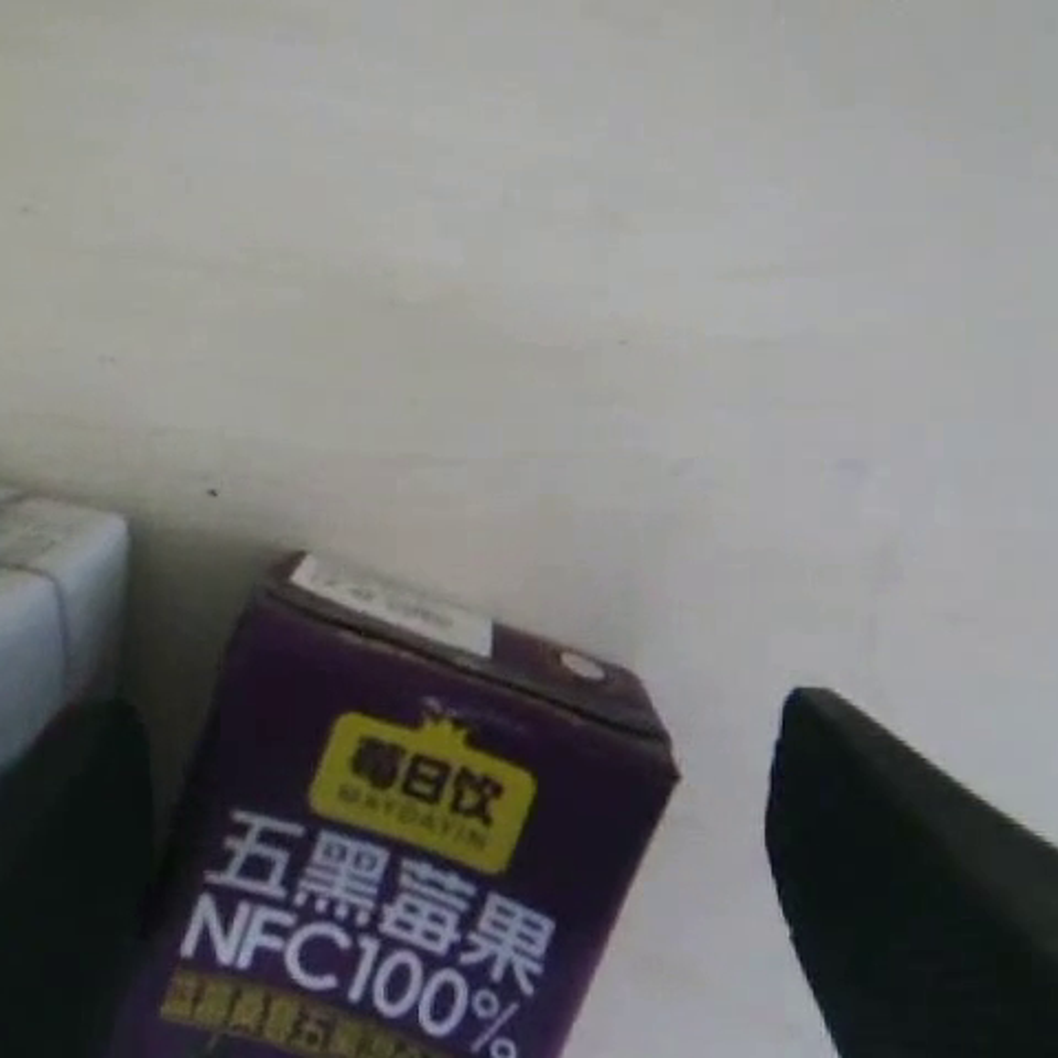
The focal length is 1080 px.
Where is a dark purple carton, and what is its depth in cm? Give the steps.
Position in the image: (426, 799)
Edge pixels: (185, 798), (608, 929)
Apparent span = √((608 − 185)² + (929 − 798)²) = 443 px
Real span ≈ 4.7 cm
Distance = focal length × real span ÷ apparent span = 1080 × 4.7 ÷ 443 = 11.5 cm
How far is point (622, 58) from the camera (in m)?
0.13
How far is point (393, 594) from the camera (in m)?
0.14
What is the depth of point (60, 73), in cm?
13.5
